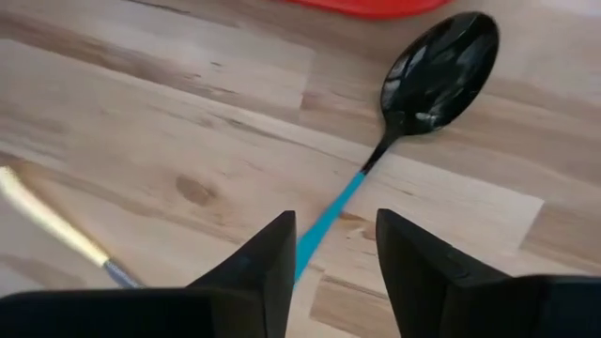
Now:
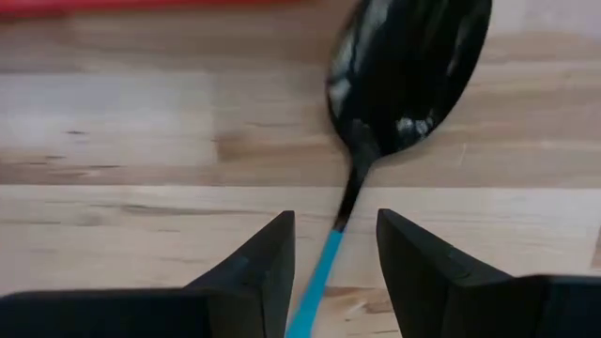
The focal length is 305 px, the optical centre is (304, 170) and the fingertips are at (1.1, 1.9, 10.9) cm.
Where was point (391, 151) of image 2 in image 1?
[411, 133]
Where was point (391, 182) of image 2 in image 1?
[405, 154]
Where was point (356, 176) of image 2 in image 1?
[384, 143]
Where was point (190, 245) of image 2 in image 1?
[261, 157]
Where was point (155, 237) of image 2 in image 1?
[241, 145]
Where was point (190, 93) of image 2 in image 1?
[297, 61]
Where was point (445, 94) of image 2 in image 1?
[456, 106]
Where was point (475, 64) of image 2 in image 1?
[481, 86]
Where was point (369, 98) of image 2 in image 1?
[409, 95]
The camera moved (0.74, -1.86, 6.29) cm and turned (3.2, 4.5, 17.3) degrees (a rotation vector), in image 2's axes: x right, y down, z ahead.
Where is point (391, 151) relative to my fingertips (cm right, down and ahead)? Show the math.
Match in image 1: (411, 133)
Lens distortion: small
With the camera's turn undone = (411, 133) rotated by (-3.2, -4.5, -17.3) degrees = (372, 125)
Parallax in y = 125 − 151 = -26 px
Pixels from centre = 125 − 170 = -45 px
Depth = (focal length × move down − pixels from centre × move ahead) / parallax = (305 × (-1.86) − (-45) × 6.29) / (-26) = (-567.3 − (-283.05)) / (-26) = -284.25 / (-26) = 10.9 cm
Right of the camera = (x − centre x) × depth / focal length = (391 − 304) × 10.9 / 305 = 3.1 cm
Down from the camera = (y − centre y) × depth / focal length = (151 − 170) × 10.9 / 305 = -0.7 cm
From the fingertips = (right, down, depth) − fingertips = (3.1, -0.7, 10.9) − (1.1, 1.9, 10.9) = (2.0, -2.6, 0.0) cm
Is that point where the fingertips would close? no
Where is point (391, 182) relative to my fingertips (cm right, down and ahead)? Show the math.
Match in image 1: (405, 154)
Lens distortion: small
With the camera's turn undone = (405, 154) rotated by (-3.2, -4.5, -17.3) degrees = (373, 146)
Parallax in y = 146 − 182 = -36 px
Pixels from centre = 146 − 170 = -24 px
Depth = (focal length × move down − pixels from centre × move ahead) / parallax = (305 × (-1.86) − (-24) × 6.29) / (-36) = (-567.3 − (-150.96)) / (-36) = -416.34 / (-36) = 11.6 cm
Right of the camera = (x − centre x) × depth / focal length = (391 − 304) × 11.6 / 305 = 3.3 cm
Down from the camera = (y − centre y) × depth / focal length = (182 − 170) × 11.6 / 305 = 0.5 cm
From the fingertips = (right, down, depth) − fingertips = (3.3, 0.5, 11.6) − (1.1, 1.9, 10.9) = (2.2, -1.4, 0.7) cm
Is that point where the fingertips would close? maybe
